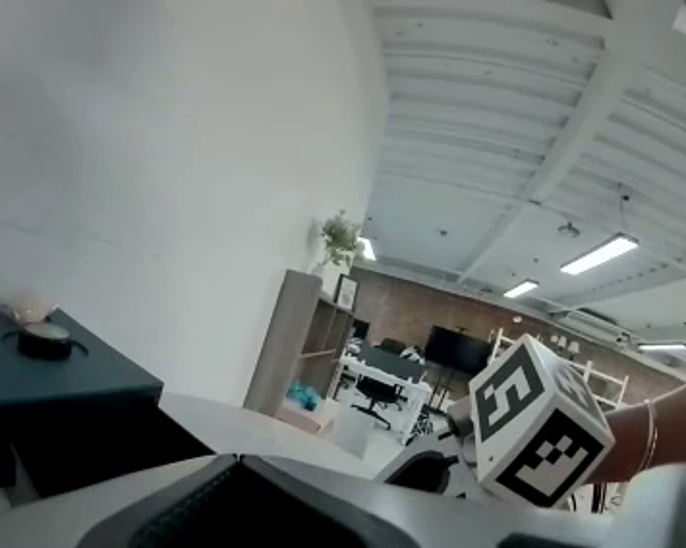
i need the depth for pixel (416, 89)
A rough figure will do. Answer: It's 193 centimeters away.
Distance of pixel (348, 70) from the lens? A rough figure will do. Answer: Estimated at 114 centimeters.
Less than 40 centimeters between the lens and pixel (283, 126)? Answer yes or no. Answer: No.
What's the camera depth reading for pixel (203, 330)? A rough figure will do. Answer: It's about 60 centimeters away.
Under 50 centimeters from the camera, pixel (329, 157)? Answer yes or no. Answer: No.
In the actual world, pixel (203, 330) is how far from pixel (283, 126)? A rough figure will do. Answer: That's roughly 57 centimeters.
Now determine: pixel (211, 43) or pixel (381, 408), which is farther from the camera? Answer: Pixel (381, 408) is further.
